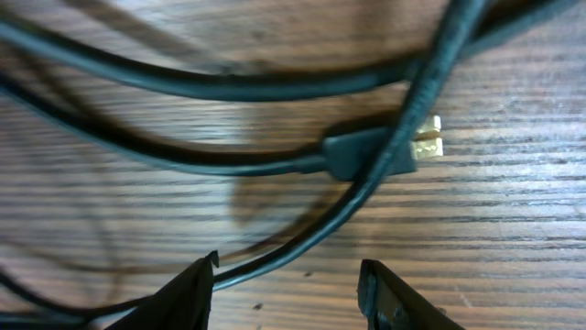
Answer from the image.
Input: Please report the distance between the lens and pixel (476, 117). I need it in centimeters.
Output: I'd estimate 6.9 cm.
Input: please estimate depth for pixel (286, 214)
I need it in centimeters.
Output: Close to 9.7 cm.
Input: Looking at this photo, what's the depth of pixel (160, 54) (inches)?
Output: Its depth is about 2.9 in.
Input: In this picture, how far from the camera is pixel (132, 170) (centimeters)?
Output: The camera is 9.7 cm from pixel (132, 170).
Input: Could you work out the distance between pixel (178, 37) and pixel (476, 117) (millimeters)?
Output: It's about 72 mm.
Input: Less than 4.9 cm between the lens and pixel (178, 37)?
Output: no
